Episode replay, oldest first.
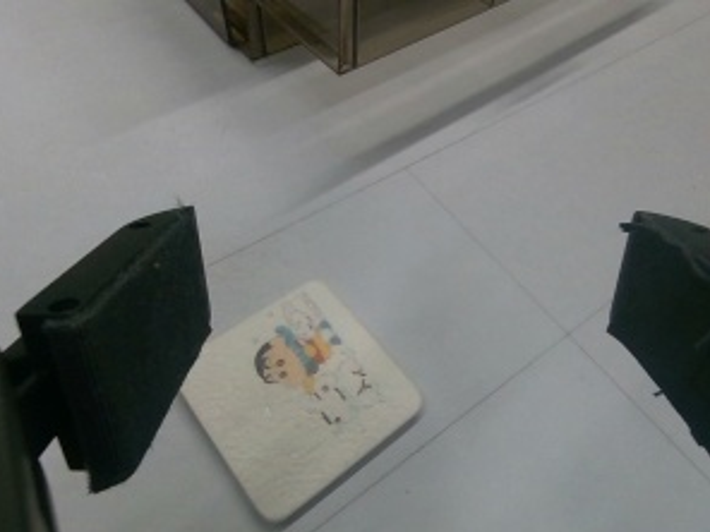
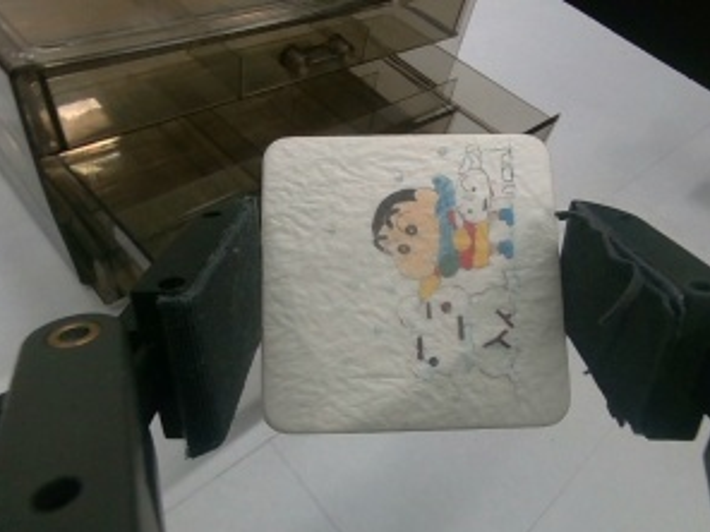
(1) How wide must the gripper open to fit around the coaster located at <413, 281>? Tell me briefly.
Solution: About 6.1 centimetres, judging by the image.
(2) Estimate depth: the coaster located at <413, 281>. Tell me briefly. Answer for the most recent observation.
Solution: Around 10.7 centimetres.
